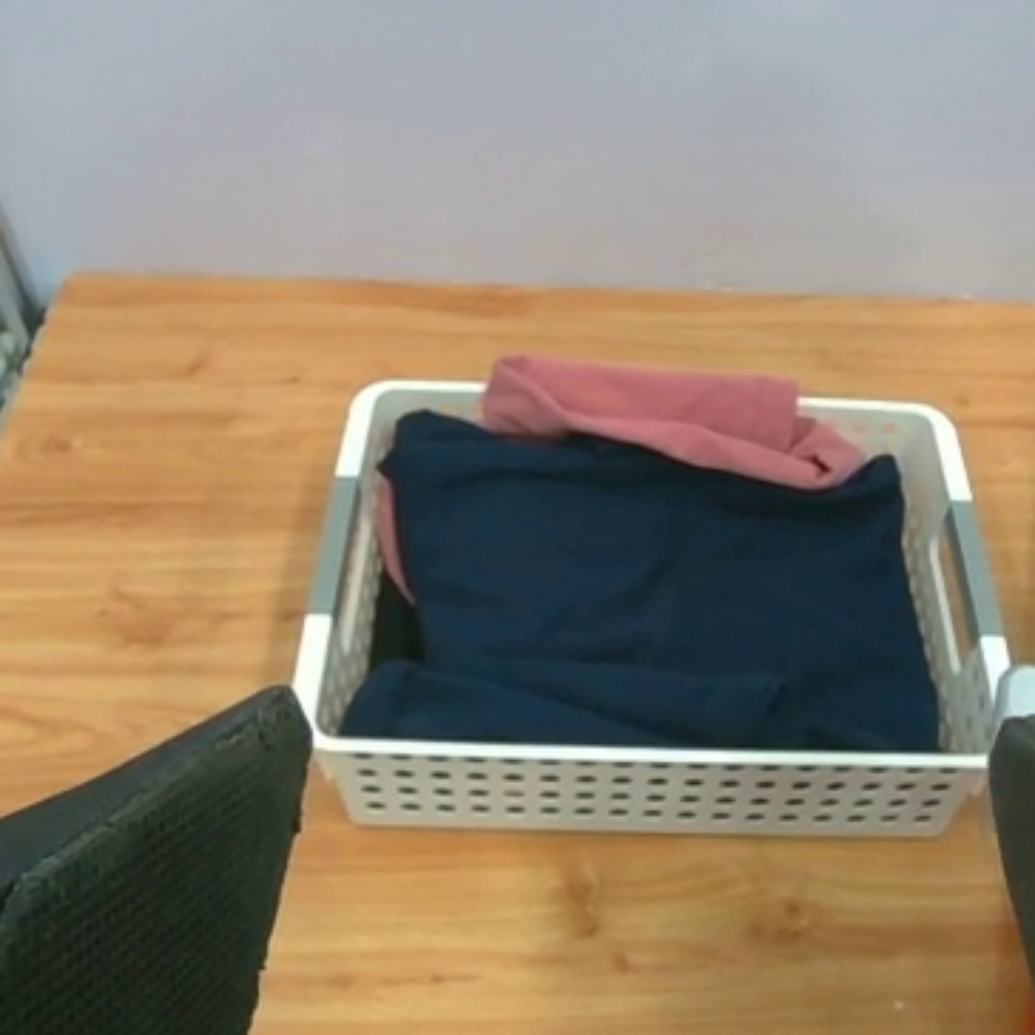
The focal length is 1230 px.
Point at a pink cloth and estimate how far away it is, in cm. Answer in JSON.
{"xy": [712, 419], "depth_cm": 60.2}
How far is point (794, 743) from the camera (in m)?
0.502
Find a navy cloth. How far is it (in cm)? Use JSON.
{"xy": [663, 601], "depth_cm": 56.5}
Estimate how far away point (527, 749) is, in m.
0.481
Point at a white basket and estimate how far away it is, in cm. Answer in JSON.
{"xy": [453, 786], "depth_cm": 50.8}
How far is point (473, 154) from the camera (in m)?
0.717
